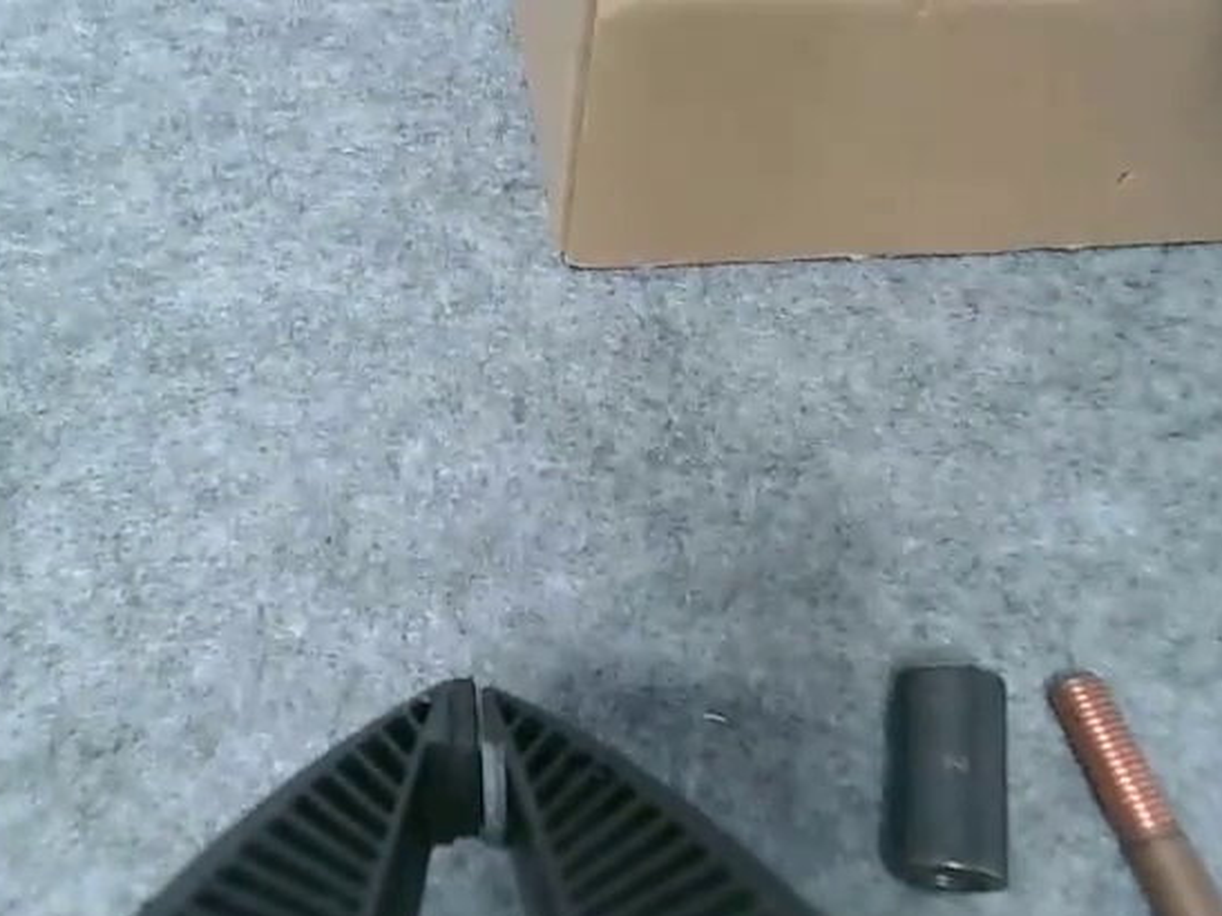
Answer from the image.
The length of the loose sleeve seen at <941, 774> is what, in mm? 36mm
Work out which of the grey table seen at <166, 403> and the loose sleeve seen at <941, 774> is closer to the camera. The loose sleeve
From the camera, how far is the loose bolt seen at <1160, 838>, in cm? 16.4cm
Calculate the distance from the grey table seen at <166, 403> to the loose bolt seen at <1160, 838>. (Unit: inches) 7.6in
